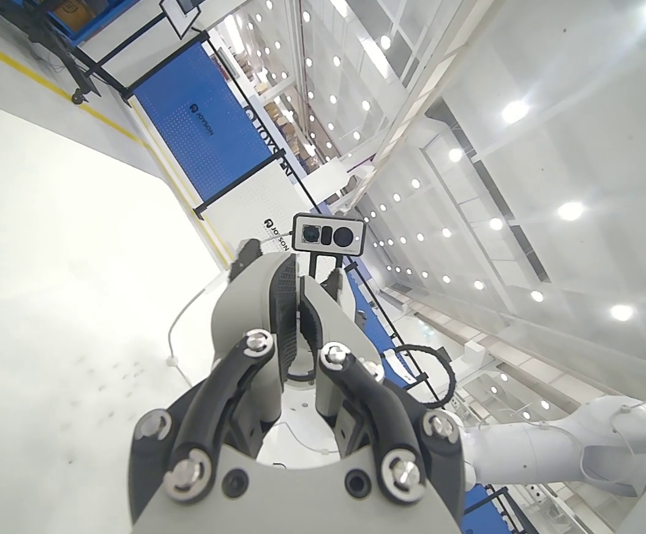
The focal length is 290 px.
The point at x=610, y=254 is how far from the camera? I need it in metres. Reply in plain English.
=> Somewhere near 3.63 meters.
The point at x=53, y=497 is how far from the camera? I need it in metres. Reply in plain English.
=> Somewhere near 0.16 meters.
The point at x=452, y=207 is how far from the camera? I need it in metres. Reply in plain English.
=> Somewhere near 5.84 meters.
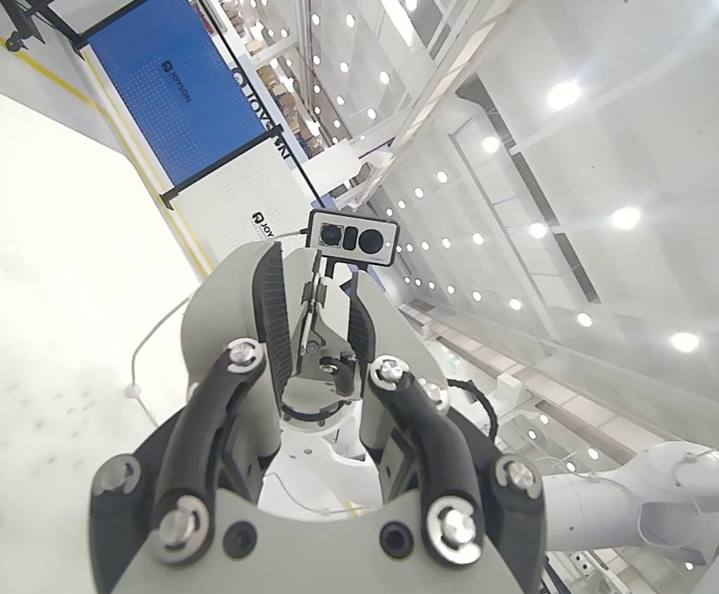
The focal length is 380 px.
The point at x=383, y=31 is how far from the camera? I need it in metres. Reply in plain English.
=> Somewhere near 5.20 meters.
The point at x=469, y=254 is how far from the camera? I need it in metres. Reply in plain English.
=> Somewhere near 7.01 meters.
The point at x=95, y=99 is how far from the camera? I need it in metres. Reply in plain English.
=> Somewhere near 2.61 meters.
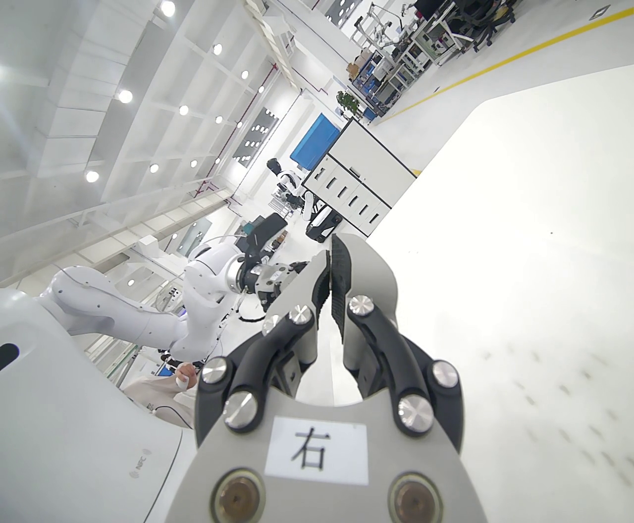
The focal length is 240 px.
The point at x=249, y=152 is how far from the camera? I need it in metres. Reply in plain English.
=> Somewhere near 6.13 meters.
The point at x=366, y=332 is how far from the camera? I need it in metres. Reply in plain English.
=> Somewhere near 0.08 meters.
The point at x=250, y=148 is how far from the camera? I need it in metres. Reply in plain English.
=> Somewhere near 6.12 meters.
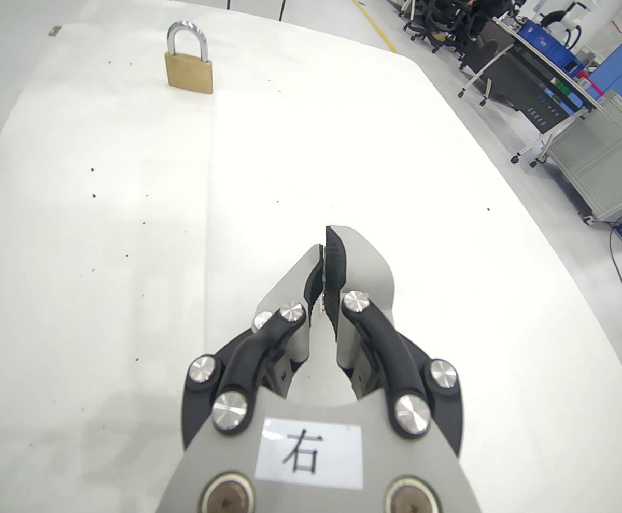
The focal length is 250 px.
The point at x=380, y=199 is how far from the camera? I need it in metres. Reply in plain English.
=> Somewhere near 0.26 meters.
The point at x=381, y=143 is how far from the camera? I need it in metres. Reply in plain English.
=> Somewhere near 0.31 meters.
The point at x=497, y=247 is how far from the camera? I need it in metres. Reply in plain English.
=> Somewhere near 0.29 meters.
